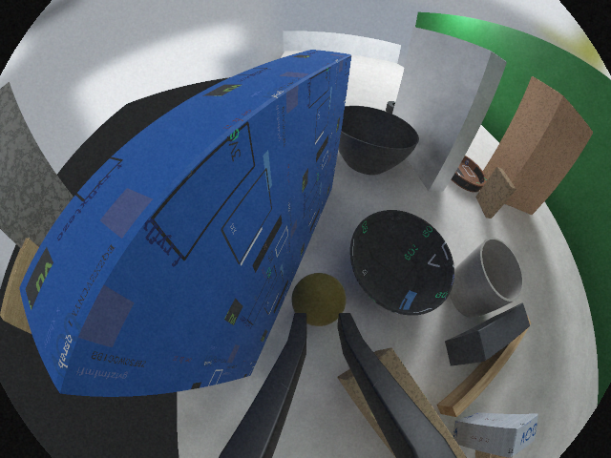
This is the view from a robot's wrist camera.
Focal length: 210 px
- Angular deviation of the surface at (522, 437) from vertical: 90 deg
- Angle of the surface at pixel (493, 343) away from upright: 90 deg
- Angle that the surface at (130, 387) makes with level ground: 90 deg
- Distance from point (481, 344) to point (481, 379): 4.4 centimeters
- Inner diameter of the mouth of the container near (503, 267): 5.9 centimeters
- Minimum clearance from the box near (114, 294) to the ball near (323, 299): 0.7 centimeters
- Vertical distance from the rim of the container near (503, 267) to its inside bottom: 5.0 centimeters
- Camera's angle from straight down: 35 deg
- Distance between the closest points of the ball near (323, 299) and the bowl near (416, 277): 1.2 centimeters
